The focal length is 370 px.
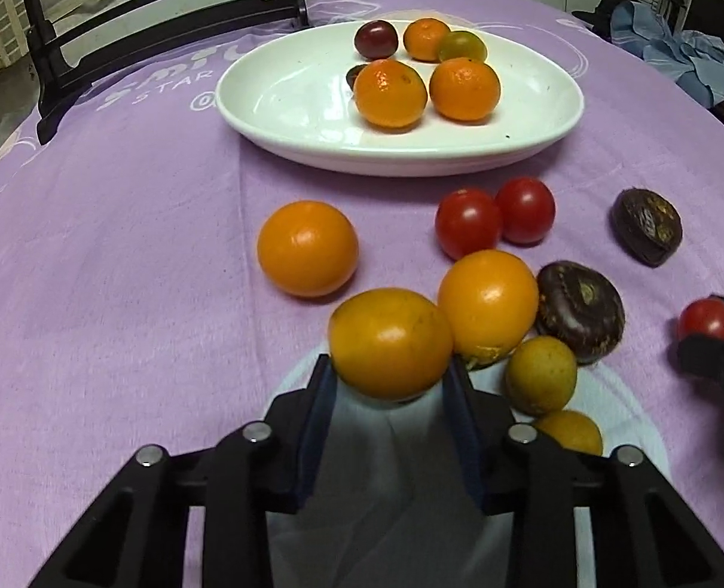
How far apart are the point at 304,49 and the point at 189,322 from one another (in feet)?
0.848

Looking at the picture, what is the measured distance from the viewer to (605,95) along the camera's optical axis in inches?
9.41

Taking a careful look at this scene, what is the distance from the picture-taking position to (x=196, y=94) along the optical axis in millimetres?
261

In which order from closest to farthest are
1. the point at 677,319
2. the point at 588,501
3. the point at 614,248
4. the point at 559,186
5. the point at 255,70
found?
the point at 588,501, the point at 677,319, the point at 614,248, the point at 559,186, the point at 255,70

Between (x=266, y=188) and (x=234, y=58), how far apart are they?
231 mm

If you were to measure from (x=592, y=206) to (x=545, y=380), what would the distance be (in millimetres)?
125

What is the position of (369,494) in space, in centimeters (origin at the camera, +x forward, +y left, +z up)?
(10.4, -0.2, -6.4)

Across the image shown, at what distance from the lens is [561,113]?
0.192 metres

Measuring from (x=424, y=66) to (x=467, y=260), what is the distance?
24.0 centimetres

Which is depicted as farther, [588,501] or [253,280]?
[253,280]

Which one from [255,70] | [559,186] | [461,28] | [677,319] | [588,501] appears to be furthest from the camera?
[461,28]

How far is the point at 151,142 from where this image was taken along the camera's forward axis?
224 millimetres

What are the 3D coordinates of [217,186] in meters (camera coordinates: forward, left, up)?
(0.188, 0.081, 0.058)

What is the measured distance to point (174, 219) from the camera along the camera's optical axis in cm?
17.6

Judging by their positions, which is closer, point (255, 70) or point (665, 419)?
point (665, 419)

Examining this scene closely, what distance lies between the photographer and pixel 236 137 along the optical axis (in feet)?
0.704

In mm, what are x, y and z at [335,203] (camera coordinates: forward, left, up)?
(177, 13, 44)

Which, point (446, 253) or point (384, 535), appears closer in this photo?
point (384, 535)

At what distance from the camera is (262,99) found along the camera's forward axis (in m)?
0.232

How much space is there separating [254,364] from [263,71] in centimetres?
23.2

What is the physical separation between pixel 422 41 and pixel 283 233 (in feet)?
0.806

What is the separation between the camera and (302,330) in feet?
0.455

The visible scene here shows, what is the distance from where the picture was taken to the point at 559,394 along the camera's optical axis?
0.101 meters
